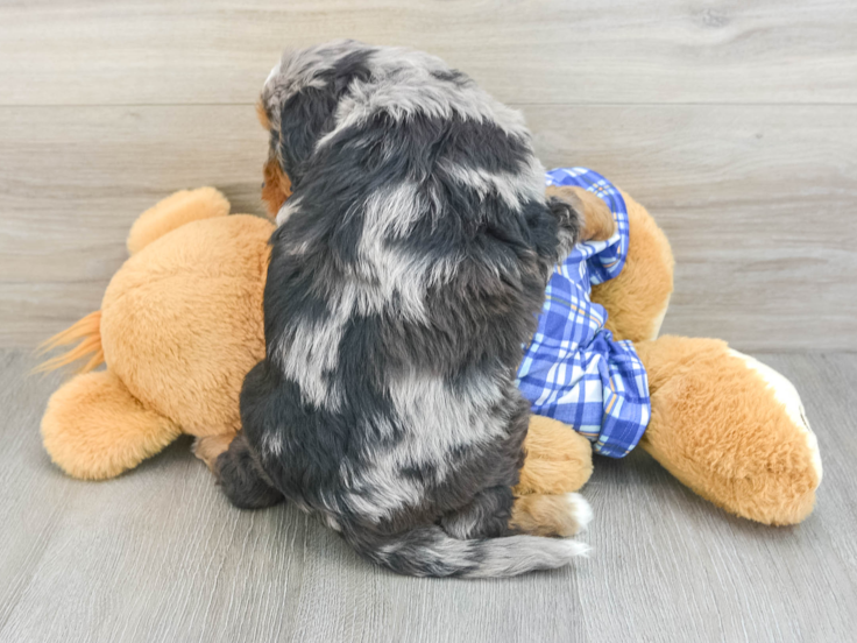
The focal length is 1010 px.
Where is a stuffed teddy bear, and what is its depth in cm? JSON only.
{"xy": [220, 339], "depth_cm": 57.2}
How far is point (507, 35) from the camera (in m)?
0.611
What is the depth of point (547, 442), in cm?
53.5
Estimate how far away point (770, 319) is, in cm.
68.4
